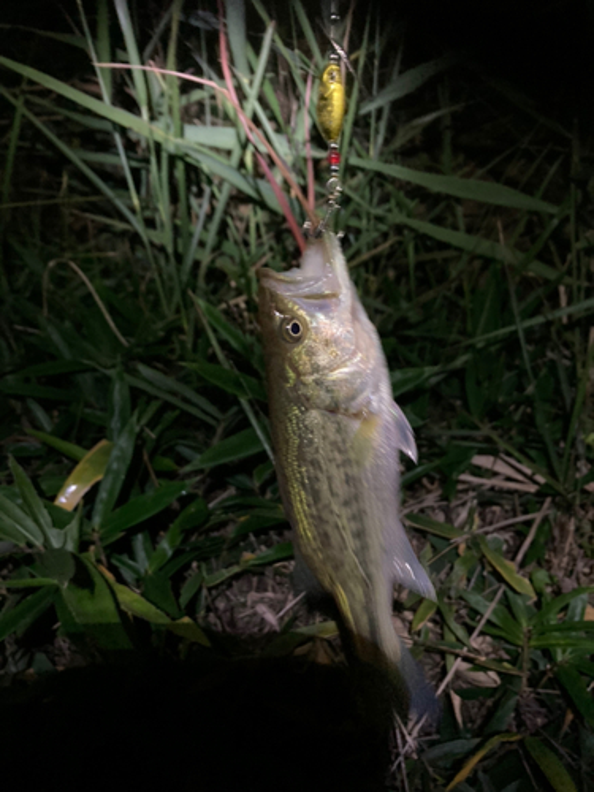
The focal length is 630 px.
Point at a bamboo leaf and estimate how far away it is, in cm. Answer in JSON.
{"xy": [84, 475], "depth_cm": 40.9}
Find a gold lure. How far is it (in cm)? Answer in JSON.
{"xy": [331, 103], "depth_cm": 29.4}
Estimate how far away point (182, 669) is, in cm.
34.2
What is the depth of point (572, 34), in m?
0.44
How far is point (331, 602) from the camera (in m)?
0.27
